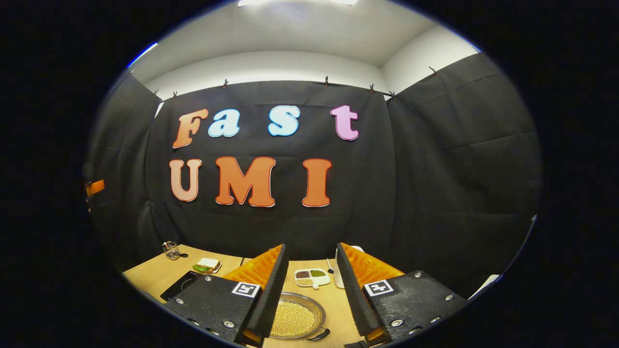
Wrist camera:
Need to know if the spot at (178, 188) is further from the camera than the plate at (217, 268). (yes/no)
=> Yes
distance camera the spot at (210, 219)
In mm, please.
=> Approx. 749 mm
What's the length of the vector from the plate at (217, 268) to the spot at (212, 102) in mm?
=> Approx. 1213 mm
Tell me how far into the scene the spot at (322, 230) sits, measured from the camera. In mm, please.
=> Approx. 858 mm
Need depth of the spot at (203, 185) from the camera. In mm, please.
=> Approx. 759 mm
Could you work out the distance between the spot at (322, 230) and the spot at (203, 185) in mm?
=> Approx. 775 mm
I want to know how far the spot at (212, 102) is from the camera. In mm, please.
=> Approx. 839 mm
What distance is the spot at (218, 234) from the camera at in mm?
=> Approx. 751 mm
